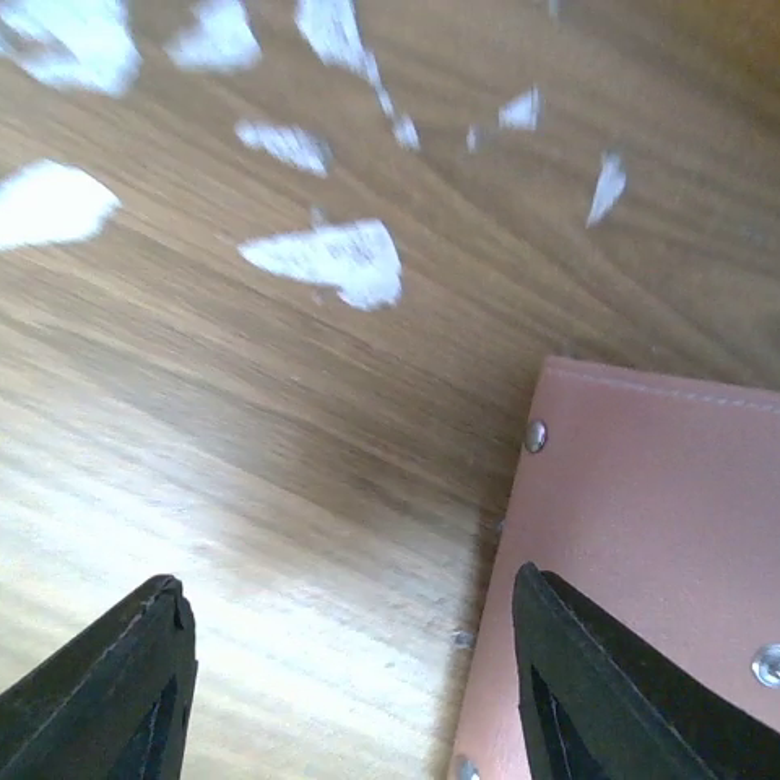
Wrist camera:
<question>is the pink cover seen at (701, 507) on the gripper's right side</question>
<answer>yes</answer>
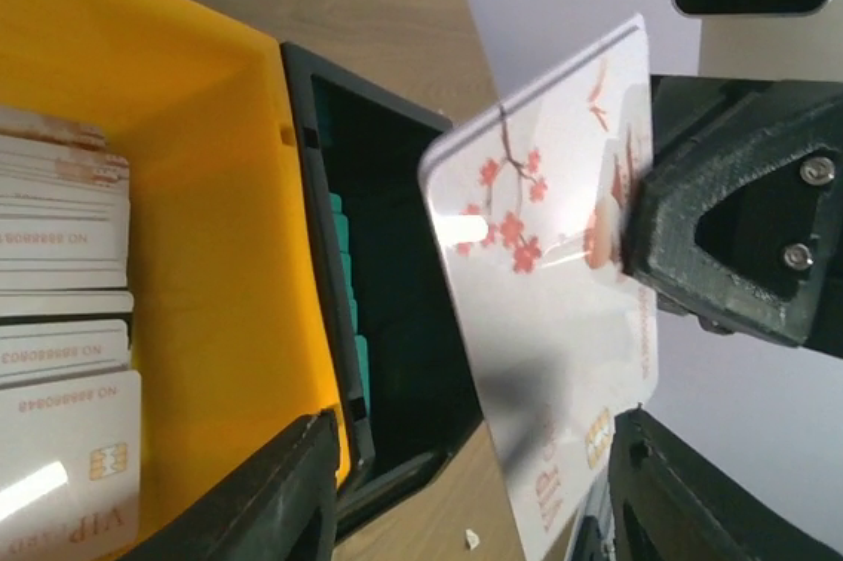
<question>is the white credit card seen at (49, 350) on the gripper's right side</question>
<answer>no</answer>
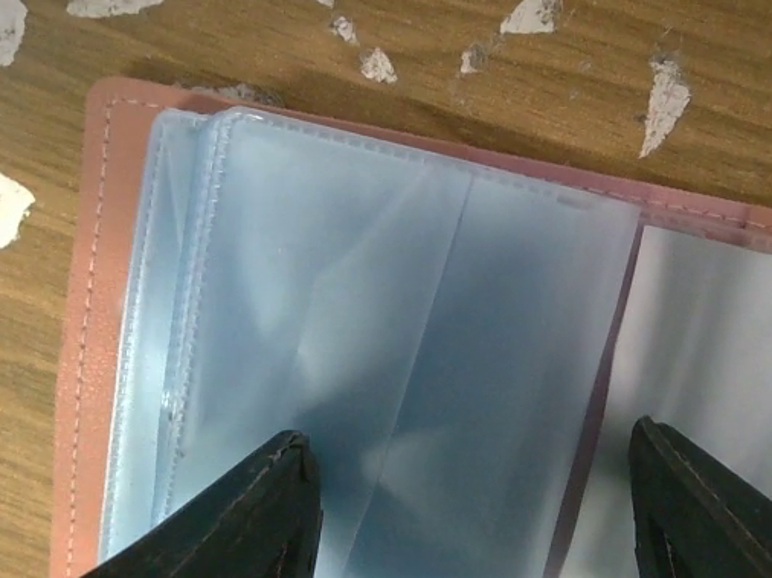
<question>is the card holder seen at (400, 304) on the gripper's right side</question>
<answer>no</answer>
